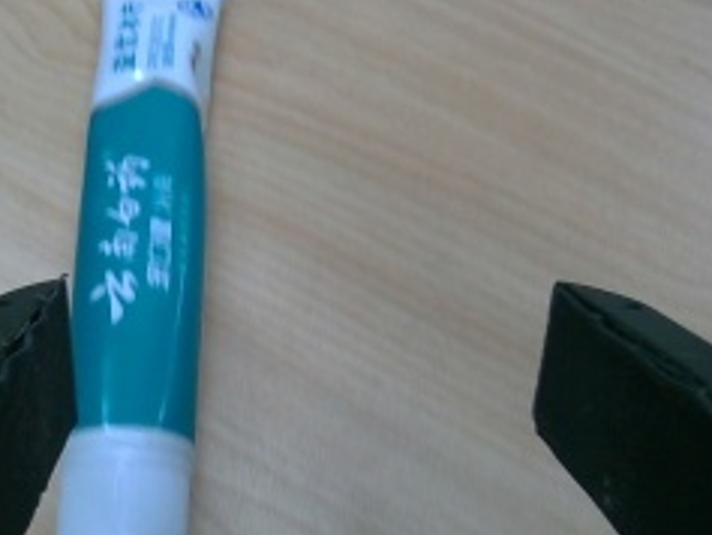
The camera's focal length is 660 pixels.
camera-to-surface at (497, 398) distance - 18 centimetres
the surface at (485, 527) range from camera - 16 centimetres
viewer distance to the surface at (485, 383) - 18 centimetres
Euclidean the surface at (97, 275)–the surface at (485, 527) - 11 centimetres
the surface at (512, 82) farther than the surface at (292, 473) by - 8 centimetres
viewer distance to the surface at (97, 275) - 15 centimetres
